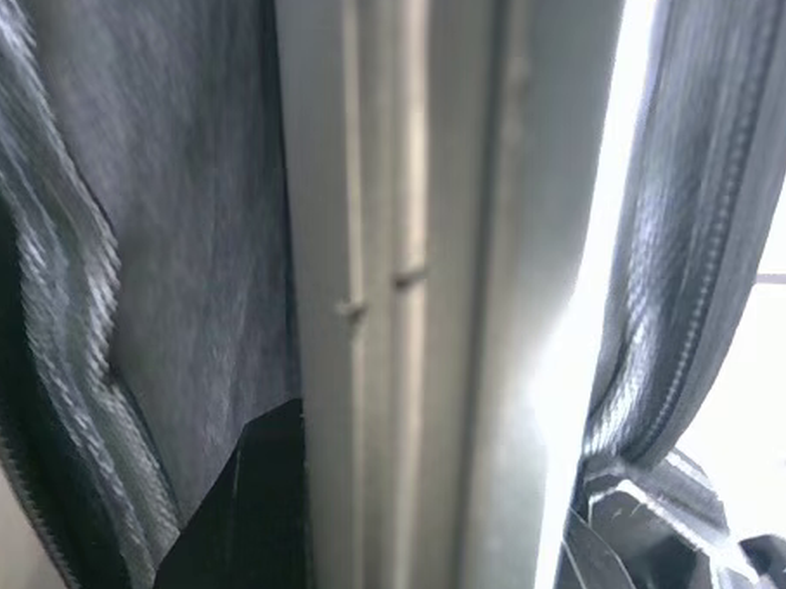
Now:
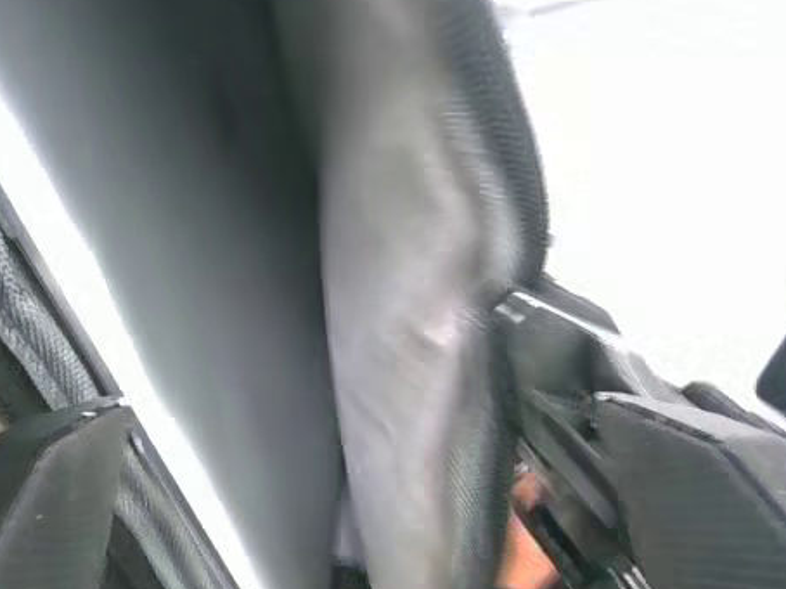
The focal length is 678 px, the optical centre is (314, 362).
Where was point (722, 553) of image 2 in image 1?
on the gripper
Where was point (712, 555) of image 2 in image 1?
on the gripper
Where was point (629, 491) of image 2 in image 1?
on the gripper
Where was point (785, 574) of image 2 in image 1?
on the gripper
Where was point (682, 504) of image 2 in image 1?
on the gripper
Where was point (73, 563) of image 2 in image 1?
on the gripper
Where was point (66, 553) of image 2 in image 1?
on the gripper
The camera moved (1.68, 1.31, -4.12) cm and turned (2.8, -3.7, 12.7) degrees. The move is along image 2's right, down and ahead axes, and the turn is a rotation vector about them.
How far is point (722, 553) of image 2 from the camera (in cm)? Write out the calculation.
Match in image 1: it moves with the camera, so can't triangulate
Estimated depth: about 7.2 cm
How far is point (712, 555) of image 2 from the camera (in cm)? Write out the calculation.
Match in image 1: it moves with the camera, so can't triangulate
Estimated depth: about 7.4 cm
